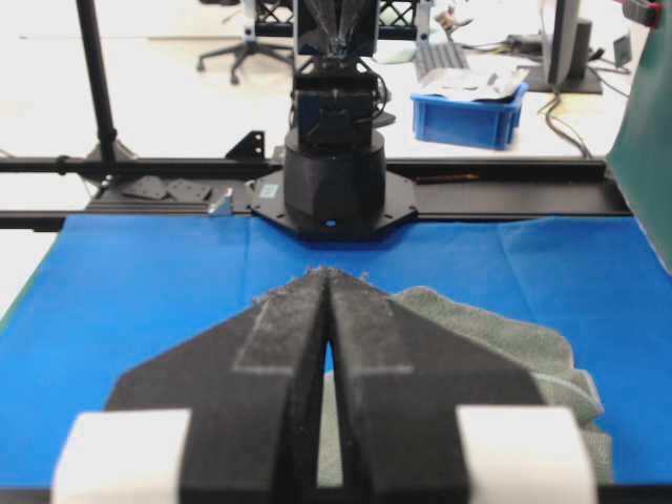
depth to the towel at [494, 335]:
58.6cm
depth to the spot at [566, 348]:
56.7cm
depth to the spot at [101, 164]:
92.1cm
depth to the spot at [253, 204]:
80.2cm
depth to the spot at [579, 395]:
49.9cm
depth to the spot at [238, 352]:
10.6cm
